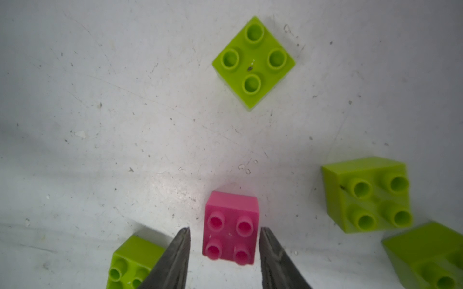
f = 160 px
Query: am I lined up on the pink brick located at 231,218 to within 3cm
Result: Yes.
